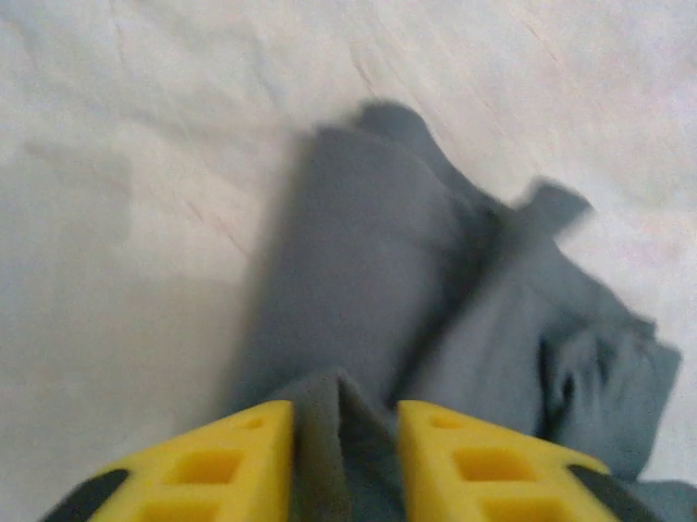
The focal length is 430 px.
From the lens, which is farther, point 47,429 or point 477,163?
point 477,163

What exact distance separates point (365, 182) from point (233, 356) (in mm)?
60

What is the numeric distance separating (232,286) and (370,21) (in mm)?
86

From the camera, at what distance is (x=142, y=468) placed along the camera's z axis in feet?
0.210

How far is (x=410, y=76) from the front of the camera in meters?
0.134

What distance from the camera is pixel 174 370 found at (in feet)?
0.350

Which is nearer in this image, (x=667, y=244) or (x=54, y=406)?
(x=54, y=406)

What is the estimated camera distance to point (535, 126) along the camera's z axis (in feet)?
0.560

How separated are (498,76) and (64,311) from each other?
15.5 cm

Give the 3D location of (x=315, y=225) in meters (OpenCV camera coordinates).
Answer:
(-0.007, -0.010, 0.119)

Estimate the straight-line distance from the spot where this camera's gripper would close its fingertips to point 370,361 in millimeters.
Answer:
38

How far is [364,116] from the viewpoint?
0.416 feet

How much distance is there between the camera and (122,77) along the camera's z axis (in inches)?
3.64

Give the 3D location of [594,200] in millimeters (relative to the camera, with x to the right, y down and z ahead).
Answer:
(120, -29, 202)

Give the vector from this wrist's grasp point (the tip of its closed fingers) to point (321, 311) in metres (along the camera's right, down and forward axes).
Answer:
(-0.007, -0.021, 0.029)

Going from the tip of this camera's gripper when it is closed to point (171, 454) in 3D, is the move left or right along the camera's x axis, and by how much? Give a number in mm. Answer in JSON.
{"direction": "left", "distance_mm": 28}

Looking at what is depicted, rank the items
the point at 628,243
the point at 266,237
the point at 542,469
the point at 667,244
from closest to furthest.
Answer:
the point at 542,469
the point at 266,237
the point at 628,243
the point at 667,244

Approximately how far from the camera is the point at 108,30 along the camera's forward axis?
0.296ft

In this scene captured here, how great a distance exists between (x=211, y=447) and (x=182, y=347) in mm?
42

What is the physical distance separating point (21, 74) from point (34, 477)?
0.085 m

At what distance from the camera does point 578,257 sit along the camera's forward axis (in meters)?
0.201

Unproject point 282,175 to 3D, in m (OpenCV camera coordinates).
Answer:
(-0.016, -0.024, 0.116)

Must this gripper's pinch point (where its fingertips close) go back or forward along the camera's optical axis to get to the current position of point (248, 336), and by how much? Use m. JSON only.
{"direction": "forward", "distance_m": 0.024}

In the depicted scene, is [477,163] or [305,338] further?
[477,163]

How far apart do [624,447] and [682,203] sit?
15.5 centimetres

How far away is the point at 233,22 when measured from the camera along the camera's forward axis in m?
0.104

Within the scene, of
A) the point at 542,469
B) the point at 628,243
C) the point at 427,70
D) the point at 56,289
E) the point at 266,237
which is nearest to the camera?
the point at 542,469
